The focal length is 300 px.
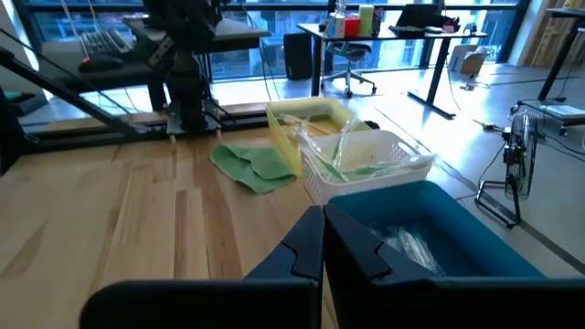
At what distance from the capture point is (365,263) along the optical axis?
63 millimetres

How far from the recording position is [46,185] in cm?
53.7

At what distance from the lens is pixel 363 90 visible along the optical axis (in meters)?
3.63

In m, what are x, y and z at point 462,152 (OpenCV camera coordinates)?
(1.331, -0.096, 2.389)

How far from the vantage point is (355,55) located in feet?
11.26

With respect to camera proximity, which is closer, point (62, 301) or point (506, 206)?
point (62, 301)

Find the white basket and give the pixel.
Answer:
[366, 160]

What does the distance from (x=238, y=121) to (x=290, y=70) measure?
3.04 metres

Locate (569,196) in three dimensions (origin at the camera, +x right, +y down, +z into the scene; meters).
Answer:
(1.780, 0.217, 1.923)

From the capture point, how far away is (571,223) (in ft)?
5.60

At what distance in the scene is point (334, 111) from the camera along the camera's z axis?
0.79 m

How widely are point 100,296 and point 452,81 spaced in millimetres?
4611

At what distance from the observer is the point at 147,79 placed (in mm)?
1005

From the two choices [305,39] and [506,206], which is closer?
[506,206]

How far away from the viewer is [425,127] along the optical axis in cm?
277.2

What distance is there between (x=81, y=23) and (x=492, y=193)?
402.3 cm

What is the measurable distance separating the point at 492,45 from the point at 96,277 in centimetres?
582.4

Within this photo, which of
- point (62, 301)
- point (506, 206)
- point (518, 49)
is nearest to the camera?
point (62, 301)

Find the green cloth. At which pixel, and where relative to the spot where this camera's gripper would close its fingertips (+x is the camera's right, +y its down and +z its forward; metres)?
(251, 164), offset (-0.104, -0.017, 0.493)
